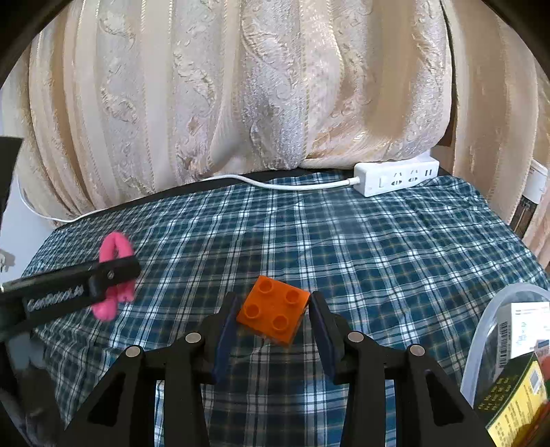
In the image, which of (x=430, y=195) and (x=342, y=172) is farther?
(x=342, y=172)

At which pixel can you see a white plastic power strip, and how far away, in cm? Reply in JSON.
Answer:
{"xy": [395, 179], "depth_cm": 27.7}

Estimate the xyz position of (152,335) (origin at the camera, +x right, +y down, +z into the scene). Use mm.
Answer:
(-112, 84, 154)

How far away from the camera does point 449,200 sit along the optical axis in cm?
25.4

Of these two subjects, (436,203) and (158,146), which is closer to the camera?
(436,203)

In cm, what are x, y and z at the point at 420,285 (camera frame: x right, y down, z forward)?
(13.1, 3.9, 15.7)

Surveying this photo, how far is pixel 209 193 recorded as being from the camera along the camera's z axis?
1.175 ft

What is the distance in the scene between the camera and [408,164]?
0.27m

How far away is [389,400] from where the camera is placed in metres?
0.09

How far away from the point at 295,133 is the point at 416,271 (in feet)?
0.79

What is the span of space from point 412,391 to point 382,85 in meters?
0.38

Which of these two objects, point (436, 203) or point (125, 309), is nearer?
point (125, 309)

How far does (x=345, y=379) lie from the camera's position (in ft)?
0.20

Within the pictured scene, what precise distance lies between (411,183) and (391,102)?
0.447 ft

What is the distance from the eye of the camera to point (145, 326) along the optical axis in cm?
16.2

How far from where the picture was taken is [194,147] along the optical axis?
0.34 meters

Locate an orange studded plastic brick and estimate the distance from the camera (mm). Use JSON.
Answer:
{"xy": [273, 311], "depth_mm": 105}

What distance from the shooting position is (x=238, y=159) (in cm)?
36.2

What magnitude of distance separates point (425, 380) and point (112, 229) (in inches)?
18.48
